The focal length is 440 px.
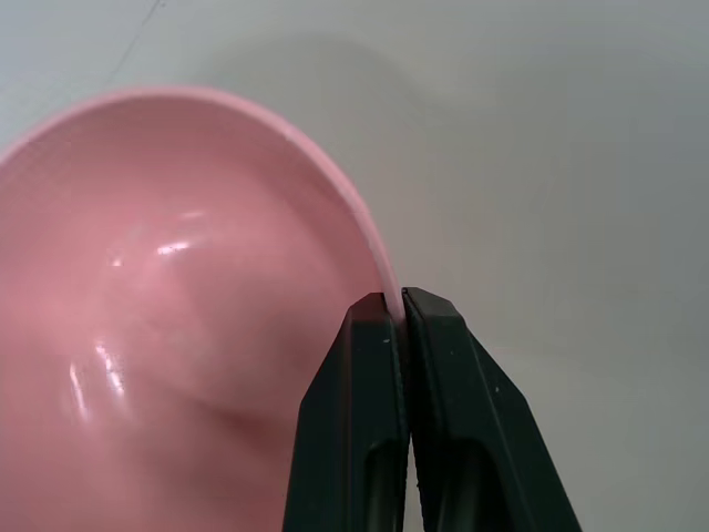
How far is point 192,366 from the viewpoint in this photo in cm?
14.3

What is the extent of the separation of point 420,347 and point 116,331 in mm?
120

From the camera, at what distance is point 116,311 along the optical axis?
14.8 centimetres

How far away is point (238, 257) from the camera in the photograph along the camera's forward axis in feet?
0.443

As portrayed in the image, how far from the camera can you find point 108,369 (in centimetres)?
15.0

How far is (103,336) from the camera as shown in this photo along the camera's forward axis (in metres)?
0.150

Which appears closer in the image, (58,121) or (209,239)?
(58,121)

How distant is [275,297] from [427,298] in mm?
62

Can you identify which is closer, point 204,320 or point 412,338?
point 412,338

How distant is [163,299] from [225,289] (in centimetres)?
2.3

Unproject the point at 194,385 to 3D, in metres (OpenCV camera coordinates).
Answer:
(-0.052, 0.038, 0.142)

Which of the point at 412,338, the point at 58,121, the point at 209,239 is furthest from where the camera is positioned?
the point at 209,239

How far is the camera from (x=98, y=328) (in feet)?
0.491

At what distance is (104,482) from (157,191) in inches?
3.90

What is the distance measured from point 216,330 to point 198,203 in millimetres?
40

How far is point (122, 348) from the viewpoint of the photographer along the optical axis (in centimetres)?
14.9

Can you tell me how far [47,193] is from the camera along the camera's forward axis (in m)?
0.123

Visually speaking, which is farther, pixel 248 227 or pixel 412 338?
pixel 248 227

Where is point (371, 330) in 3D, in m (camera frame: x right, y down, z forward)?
(0.003, 0.010, 0.073)

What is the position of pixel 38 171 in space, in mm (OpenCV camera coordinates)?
(-85, -27, 117)

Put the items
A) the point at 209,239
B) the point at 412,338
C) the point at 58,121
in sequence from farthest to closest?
the point at 209,239 > the point at 58,121 > the point at 412,338

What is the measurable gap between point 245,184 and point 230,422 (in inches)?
2.91

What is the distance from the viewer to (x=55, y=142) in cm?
11.2
